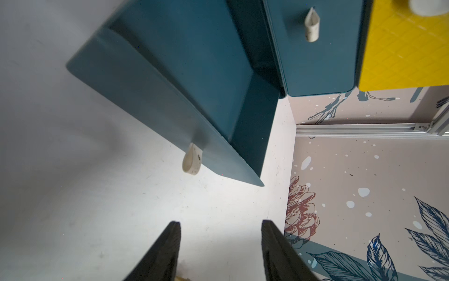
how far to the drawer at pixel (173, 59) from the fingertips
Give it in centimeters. It's 14.3 centimeters.
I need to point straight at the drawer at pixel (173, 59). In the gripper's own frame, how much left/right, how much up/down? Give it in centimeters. It's 4.7 centimeters to the left and 8.2 centimeters up in the gripper's frame.
